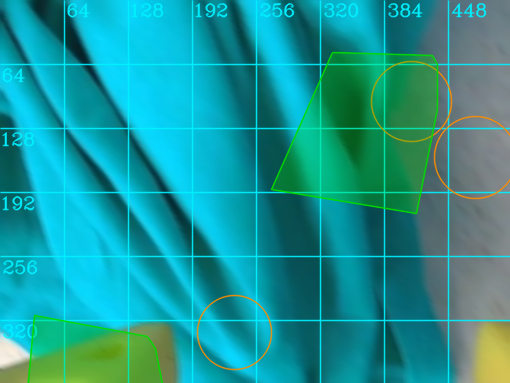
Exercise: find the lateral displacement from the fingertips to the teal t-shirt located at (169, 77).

1.5 inches to the left.

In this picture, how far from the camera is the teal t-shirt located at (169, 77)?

5.7 inches.

